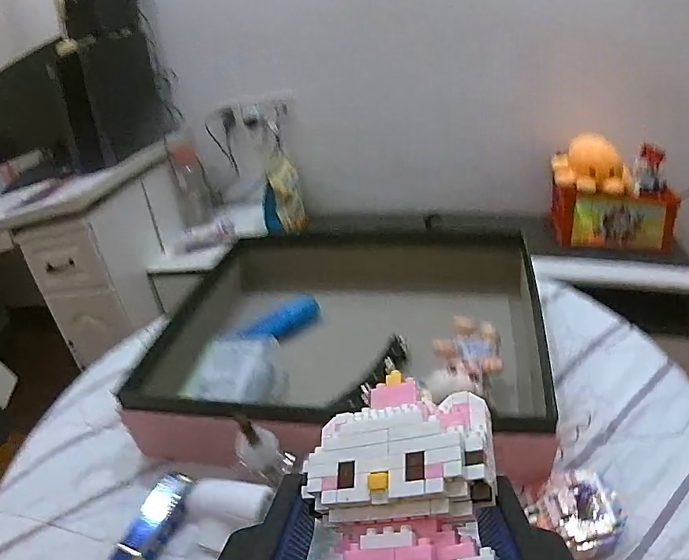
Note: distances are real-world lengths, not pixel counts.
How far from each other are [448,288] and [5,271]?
2.450 m

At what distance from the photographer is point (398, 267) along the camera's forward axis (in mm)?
458

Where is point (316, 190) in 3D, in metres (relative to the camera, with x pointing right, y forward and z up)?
(-0.087, 1.481, 0.275)

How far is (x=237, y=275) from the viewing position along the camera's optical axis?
476 millimetres

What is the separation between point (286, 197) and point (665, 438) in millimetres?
1195

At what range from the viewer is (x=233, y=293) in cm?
46.6

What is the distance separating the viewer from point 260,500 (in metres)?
0.217

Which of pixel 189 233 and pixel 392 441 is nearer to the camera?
pixel 392 441

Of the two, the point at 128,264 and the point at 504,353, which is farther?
the point at 128,264

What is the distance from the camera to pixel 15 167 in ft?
5.386

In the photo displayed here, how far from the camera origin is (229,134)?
1437 mm

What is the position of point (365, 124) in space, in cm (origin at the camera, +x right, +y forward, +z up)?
(5.3, 135.0, 44.8)

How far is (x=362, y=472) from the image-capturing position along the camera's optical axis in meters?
0.094

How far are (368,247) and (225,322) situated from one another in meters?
0.150

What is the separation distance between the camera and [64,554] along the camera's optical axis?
0.242 m

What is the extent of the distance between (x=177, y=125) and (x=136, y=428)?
136.0cm

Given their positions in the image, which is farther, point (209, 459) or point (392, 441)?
point (209, 459)

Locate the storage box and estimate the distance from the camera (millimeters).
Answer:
(340, 317), 427 millimeters
